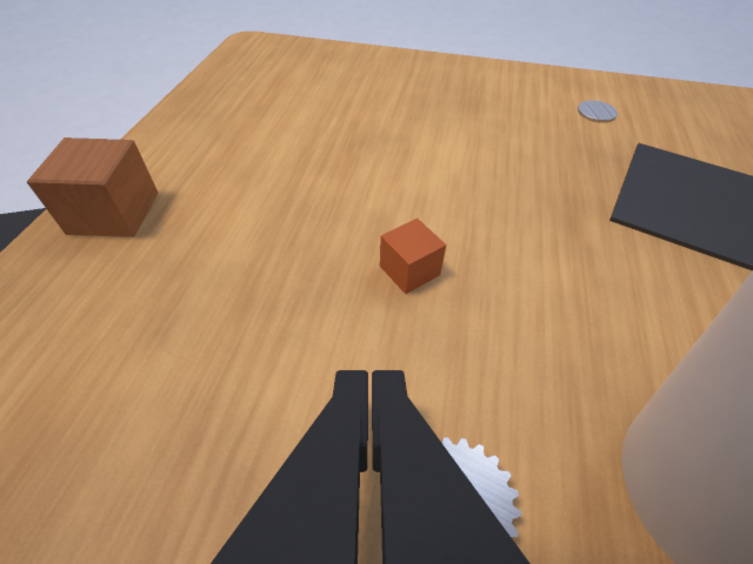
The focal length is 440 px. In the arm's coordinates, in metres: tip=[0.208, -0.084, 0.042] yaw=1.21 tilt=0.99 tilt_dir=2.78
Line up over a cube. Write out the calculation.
Cube: at (95, 187)
Spot straight below the gripper: (369, 411)
Error right in the image ≈ -0.101 m
Error up in the image ≈ 0.074 m
Image right, in the arm's axes = (cos(yaw), sin(yaw)) = (cos(1.21), sin(1.21)) = (0.353, 0.936)
Image up, in the arm's axes = (-sin(yaw), cos(yaw)) = (-0.936, 0.353)
Move = error right * image right + error up * image up = -0.101 * (0.353, 0.936) + 0.074 * (-0.936, 0.353) = (-0.105, -0.068) m
Target = tip + move = (0.208, -0.084) + (-0.105, -0.068) = (0.103, -0.152) m
Distance to move = sqrt((-0.105)^2 + (-0.068)^2) = 0.125 m
Lined up to begin with (within 0.02 m)? 0.125 >= 0.02, so no
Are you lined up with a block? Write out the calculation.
Block: at (412, 255)
Spot straight below the gripper: (369, 411)
Error right in the image ≈ 0.015 m
Error up in the image ≈ 0.050 m
Image right, in the arm's axes = (cos(yaw), sin(yaw)) = (cos(1.21), sin(1.21)) = (0.353, 0.936)
Image up, in the arm's axes = (-sin(yaw), cos(yaw)) = (-0.936, 0.353)
Move = error right * image right + error up * image up = 0.015 * (0.353, 0.936) + 0.050 * (-0.936, 0.353) = (-0.042, 0.032) m
Target = tip + move = (0.208, -0.084) + (-0.042, 0.032) = (0.166, -0.052) m
Distance to move = sqrt((-0.042)^2 + 0.032^2) = 0.053 m
Lined up (within 0.02 m)? 0.053 >= 0.02, so no
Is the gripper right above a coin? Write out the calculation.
Coin: at (597, 111)
Spot straight below the gripper: (369, 411)
Error right in the image ≈ 0.130 m
Error up in the image ≈ 0.177 m
Image right, in the arm's axes = (cos(yaw), sin(yaw)) = (cos(1.21), sin(1.21)) = (0.353, 0.936)
Image up, in the arm's axes = (-sin(yaw), cos(yaw)) = (-0.936, 0.353)
Move = error right * image right + error up * image up = 0.130 * (0.353, 0.936) + 0.177 * (-0.936, 0.353) = (-0.120, 0.184) m
Target = tip + move = (0.208, -0.084) + (-0.120, 0.184) = (0.088, 0.100) m
Distance to move = sqrt((-0.120)^2 + 0.184^2) = 0.220 m
Lined up (within 0.02 m)? 0.220 >= 0.02, so no
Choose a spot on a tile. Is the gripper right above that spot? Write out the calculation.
Tile: at (688, 205)
Spot straight below the gripper: (369, 411)
Error right in the image ≈ 0.145 m
Error up in the image ≈ 0.097 m
Image right, in the arm's axes = (cos(yaw), sin(yaw)) = (cos(1.21), sin(1.21)) = (0.353, 0.936)
Image up, in the arm's axes = (-sin(yaw), cos(yaw)) = (-0.936, 0.353)
Move = error right * image right + error up * image up = 0.145 * (0.353, 0.936) + 0.097 * (-0.936, 0.353) = (-0.040, 0.170) m
Target = tip + move = (0.208, -0.084) + (-0.040, 0.170) = (0.168, 0.086) m
Distance to move = sqrt((-0.040)^2 + 0.170^2) = 0.175 m
Lined up (within 0.02 m)? 0.175 >= 0.02, so no
